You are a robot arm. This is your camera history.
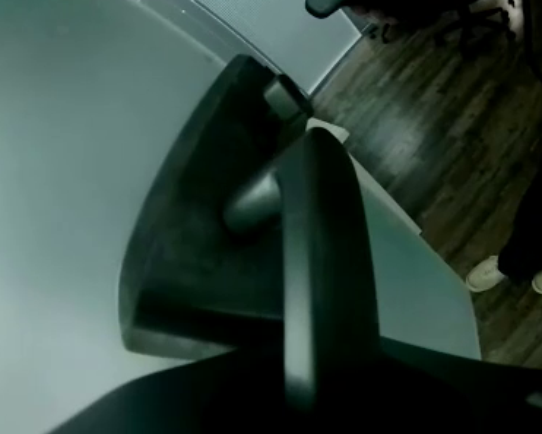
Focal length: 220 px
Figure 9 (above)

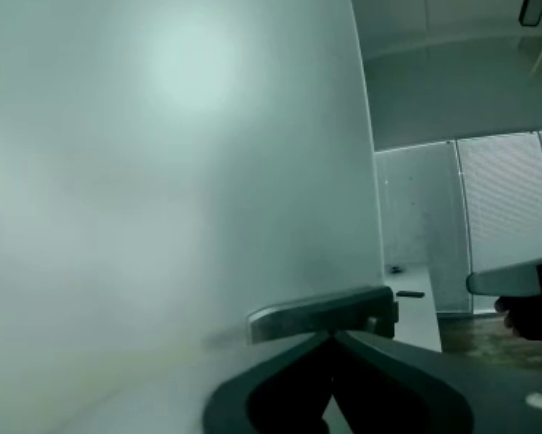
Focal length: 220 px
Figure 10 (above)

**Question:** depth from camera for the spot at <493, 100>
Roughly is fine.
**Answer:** About 167 cm

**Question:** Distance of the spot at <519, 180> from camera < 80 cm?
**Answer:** No

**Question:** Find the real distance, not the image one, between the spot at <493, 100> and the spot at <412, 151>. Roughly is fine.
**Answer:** About 131 cm

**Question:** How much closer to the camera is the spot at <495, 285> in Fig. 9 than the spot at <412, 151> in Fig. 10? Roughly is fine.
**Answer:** 183 cm

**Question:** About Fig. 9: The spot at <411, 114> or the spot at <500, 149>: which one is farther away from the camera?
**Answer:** The spot at <411, 114>

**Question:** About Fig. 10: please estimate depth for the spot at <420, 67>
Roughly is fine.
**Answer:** About 217 cm

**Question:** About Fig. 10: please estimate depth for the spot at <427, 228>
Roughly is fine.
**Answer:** About 225 cm

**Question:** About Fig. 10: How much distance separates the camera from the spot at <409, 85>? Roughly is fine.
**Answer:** About 226 cm

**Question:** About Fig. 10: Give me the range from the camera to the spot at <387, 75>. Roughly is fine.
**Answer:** About 242 cm

